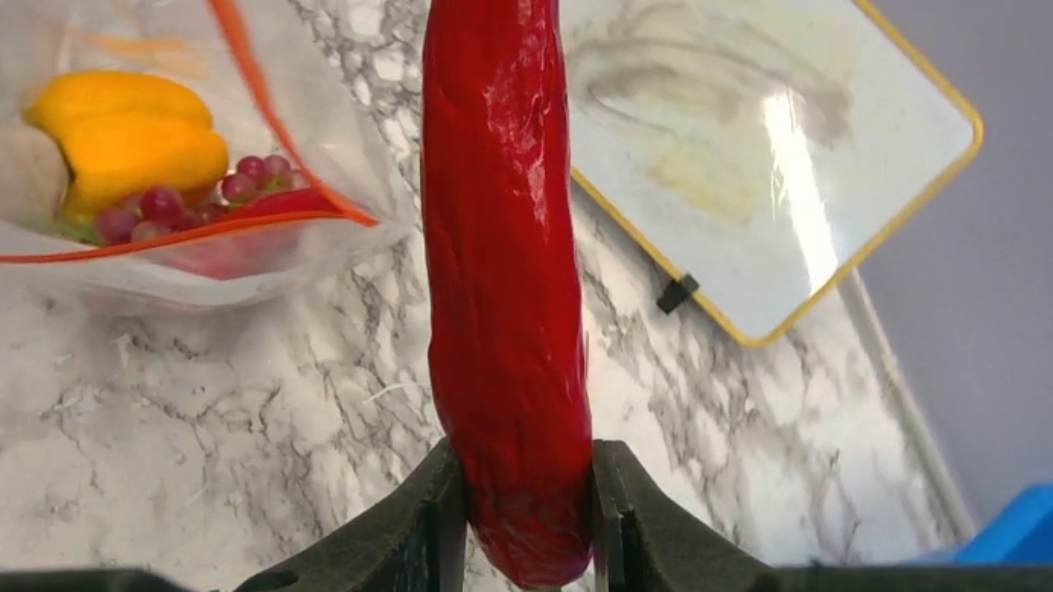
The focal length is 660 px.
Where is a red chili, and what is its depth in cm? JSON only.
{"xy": [507, 259], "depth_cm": 10.9}
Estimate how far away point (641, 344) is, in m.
0.465
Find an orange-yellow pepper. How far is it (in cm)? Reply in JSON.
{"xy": [120, 139], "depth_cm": 31.3}
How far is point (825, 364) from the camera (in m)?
0.531
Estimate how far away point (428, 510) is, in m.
0.099
